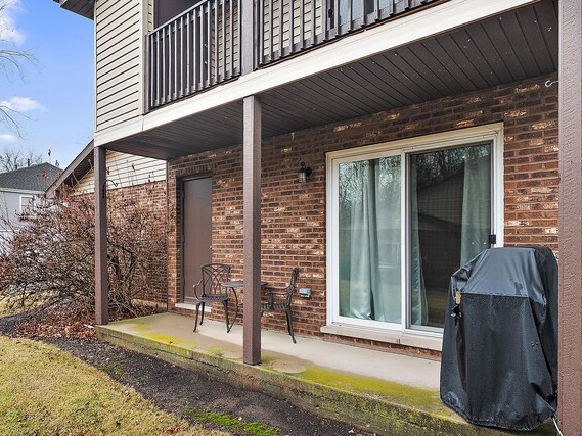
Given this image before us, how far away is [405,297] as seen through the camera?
4.20m

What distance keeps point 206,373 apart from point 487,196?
3.35m

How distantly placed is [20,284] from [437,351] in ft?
20.7

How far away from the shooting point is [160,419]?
3.25 metres

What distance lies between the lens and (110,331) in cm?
549

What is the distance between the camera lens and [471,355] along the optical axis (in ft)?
8.34

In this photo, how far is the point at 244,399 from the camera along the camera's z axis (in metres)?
3.57

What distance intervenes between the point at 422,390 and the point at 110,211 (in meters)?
6.32

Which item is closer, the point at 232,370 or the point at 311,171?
the point at 232,370

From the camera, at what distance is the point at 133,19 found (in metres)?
5.45

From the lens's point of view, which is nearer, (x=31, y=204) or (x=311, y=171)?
(x=311, y=171)

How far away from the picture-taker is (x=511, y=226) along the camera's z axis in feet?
11.6

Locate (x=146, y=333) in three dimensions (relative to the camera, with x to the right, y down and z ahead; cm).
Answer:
(-187, 150, 518)

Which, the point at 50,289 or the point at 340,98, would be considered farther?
the point at 50,289

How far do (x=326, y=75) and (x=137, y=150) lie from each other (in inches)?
154

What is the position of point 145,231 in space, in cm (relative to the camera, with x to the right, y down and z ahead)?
(-261, 24, 720)

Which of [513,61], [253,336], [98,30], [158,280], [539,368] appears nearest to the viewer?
[539,368]

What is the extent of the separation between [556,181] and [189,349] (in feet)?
13.0

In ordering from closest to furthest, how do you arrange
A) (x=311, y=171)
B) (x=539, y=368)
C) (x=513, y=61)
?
(x=539, y=368) → (x=513, y=61) → (x=311, y=171)

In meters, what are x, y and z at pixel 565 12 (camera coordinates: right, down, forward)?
(1.58, -1.18, 2.26)

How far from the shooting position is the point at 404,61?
317 cm

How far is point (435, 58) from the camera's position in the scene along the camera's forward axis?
3.12 meters

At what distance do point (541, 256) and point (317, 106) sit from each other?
2.59 metres
